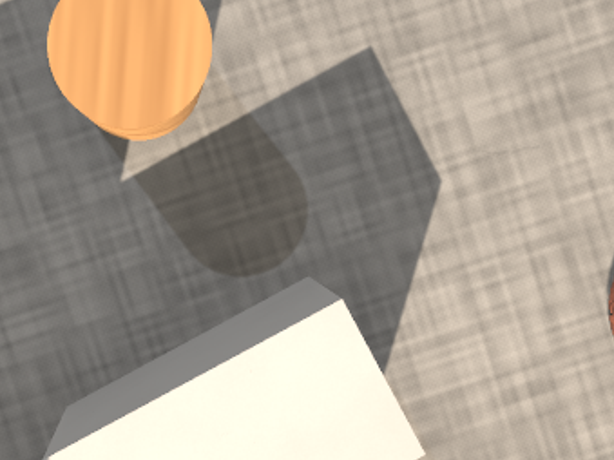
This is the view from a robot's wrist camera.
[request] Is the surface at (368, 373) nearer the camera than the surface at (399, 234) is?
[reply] Yes
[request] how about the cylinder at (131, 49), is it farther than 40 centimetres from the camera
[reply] No
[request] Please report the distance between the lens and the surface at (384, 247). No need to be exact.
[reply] 31 centimetres
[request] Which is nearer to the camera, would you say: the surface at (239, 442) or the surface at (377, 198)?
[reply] The surface at (239, 442)
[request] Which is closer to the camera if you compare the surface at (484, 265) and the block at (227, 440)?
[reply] The block at (227, 440)
